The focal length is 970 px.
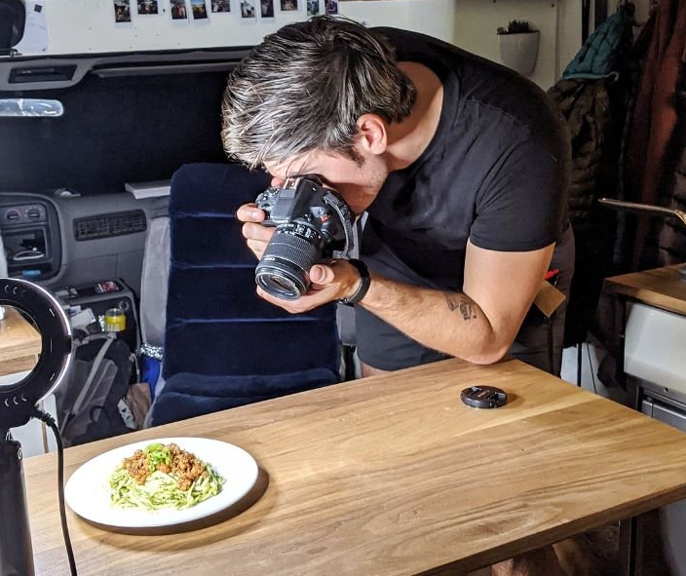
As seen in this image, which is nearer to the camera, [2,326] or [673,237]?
[2,326]

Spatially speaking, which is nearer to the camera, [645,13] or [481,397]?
[481,397]

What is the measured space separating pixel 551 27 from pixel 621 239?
78cm

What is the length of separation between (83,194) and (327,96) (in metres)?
1.81

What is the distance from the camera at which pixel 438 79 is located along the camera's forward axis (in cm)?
172

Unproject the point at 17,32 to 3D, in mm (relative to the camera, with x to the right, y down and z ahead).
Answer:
(-1062, -832, 3082)

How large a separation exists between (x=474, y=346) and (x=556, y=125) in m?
0.42

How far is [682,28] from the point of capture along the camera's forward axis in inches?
97.8

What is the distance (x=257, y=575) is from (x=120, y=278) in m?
2.19

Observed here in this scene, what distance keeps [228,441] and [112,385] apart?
1.63 m

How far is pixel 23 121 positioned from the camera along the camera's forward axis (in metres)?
3.11

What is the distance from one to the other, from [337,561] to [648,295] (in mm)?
1190

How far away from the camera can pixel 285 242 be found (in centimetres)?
138

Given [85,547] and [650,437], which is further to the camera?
[650,437]

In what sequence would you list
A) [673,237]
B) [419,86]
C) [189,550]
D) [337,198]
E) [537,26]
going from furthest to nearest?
[537,26]
[673,237]
[419,86]
[337,198]
[189,550]

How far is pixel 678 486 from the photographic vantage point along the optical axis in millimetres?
1355

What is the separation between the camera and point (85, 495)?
131 centimetres

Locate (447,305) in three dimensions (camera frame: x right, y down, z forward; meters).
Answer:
(0.18, 0.03, 1.67)

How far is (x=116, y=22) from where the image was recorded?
3.28 metres

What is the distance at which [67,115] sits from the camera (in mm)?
3197

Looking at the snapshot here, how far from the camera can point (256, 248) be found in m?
1.61

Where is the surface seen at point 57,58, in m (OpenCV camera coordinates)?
(-0.94, -0.76, 3.13)

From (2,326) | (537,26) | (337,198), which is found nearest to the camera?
(337,198)
